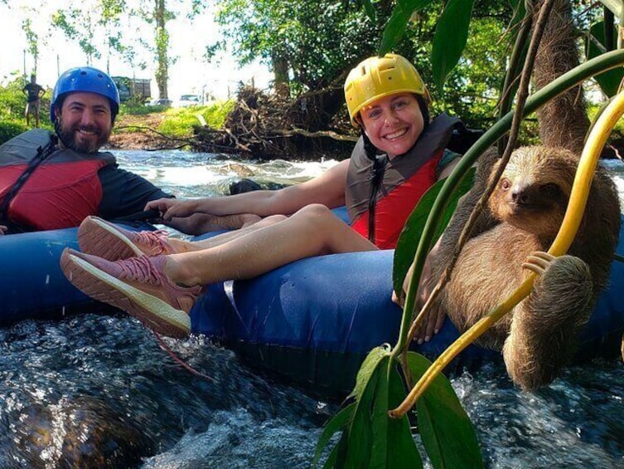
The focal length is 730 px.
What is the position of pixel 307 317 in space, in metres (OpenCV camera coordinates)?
(-0.02, 0.37, 3.29)

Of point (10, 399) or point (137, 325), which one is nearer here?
point (10, 399)

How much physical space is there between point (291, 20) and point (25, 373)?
43.3 feet

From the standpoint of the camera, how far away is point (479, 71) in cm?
1508

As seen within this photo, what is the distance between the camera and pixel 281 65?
52.9 ft

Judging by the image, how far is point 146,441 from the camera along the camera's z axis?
2.68 meters

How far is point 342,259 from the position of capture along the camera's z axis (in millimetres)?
3404

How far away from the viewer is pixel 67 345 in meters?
3.57

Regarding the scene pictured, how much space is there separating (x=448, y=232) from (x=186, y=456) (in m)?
1.37

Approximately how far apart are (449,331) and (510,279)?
0.46 metres

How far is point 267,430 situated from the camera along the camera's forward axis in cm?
290

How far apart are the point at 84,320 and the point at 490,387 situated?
2.19 m

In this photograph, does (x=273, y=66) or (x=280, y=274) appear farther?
(x=273, y=66)

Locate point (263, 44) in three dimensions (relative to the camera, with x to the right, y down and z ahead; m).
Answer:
(-1.01, -3.99, 15.30)

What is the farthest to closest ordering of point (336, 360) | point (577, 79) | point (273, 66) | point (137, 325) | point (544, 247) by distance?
point (273, 66)
point (137, 325)
point (336, 360)
point (544, 247)
point (577, 79)

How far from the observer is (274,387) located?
3.31 metres

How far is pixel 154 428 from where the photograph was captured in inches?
110

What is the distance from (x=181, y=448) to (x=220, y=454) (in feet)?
0.51

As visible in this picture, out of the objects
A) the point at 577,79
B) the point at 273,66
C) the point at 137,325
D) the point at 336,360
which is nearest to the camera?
the point at 577,79

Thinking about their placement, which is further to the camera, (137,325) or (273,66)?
(273,66)

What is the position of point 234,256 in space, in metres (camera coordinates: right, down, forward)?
(-0.37, 0.10, 3.44)

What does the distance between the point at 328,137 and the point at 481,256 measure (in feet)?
44.0

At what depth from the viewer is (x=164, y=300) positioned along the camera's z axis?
3213 mm
